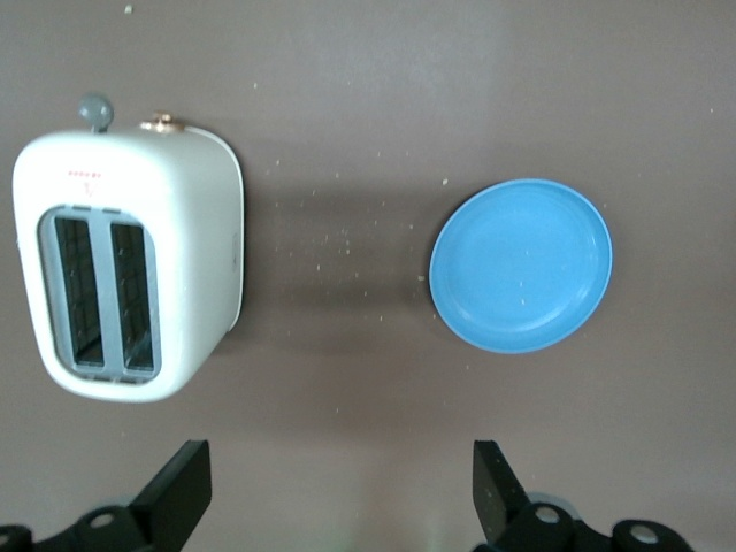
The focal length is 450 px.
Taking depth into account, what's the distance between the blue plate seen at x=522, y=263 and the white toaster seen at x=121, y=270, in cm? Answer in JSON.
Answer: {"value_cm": 39.7}
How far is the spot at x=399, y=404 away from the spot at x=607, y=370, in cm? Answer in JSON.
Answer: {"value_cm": 26.3}
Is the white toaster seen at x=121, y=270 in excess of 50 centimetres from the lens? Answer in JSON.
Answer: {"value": false}
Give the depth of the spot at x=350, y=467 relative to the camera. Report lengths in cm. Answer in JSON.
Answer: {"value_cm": 60.5}
